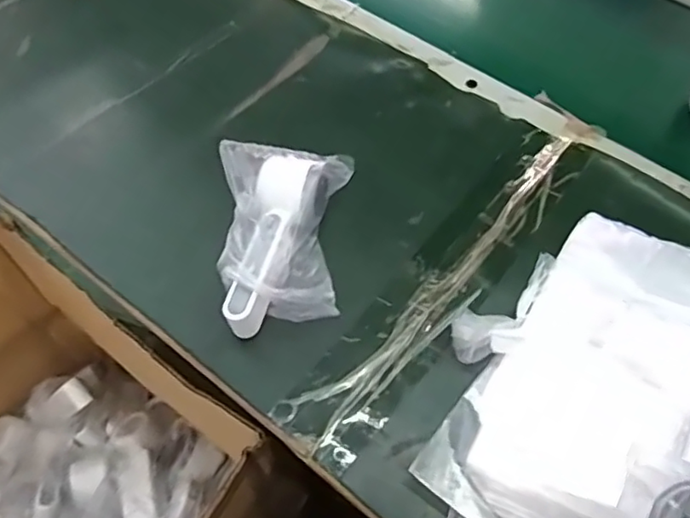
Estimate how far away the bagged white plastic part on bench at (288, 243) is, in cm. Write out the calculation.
Endpoints: (252, 143), (252, 338)
Actual size ≈ 17.1 cm
Apparent size = 338 − 143 = 195 px
Focal length ≈ 610 px
Distance from the camera = focal length × actual size / apparent size = 610 × 17.1 / 195 = 53.5 cm
